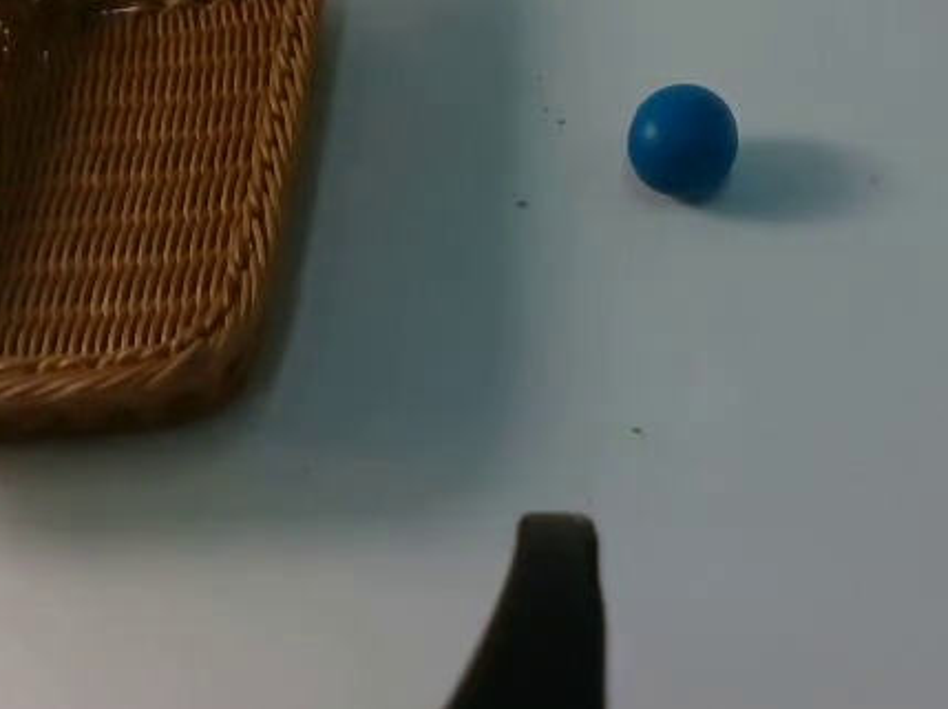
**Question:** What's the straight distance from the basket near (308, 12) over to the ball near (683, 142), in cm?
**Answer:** 17.4 cm

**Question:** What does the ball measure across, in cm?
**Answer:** 4.2 cm

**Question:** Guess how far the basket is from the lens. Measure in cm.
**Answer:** 57.2 cm

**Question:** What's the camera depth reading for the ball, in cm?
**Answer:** 51.0 cm

